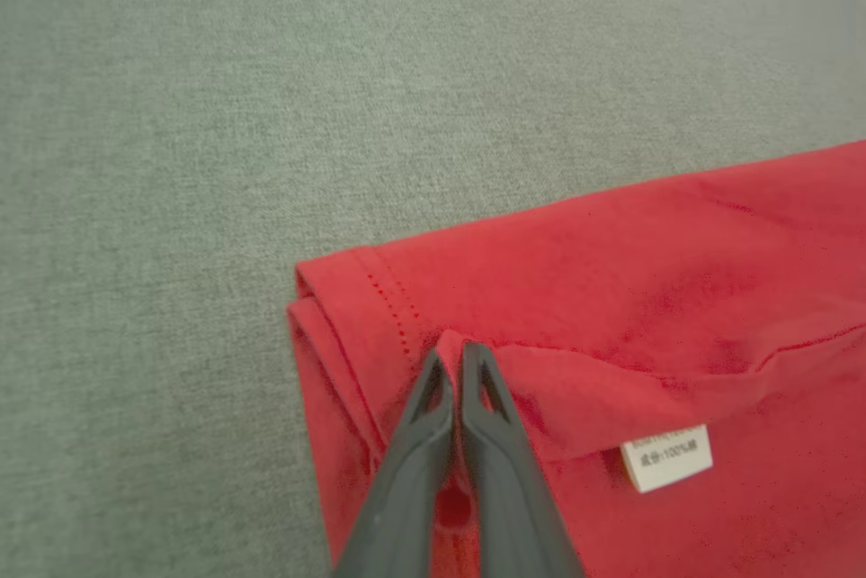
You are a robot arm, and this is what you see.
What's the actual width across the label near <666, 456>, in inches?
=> Best guess: 0.5in.
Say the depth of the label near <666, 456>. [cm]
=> 10.6cm, roughly.
